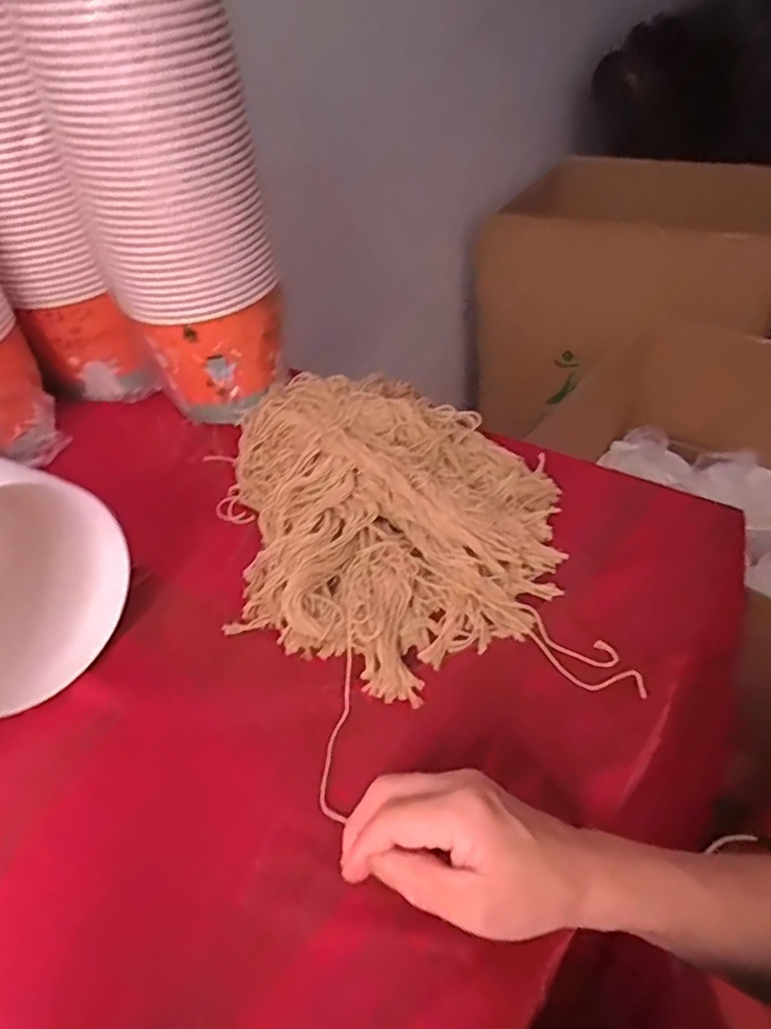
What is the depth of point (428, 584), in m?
0.496
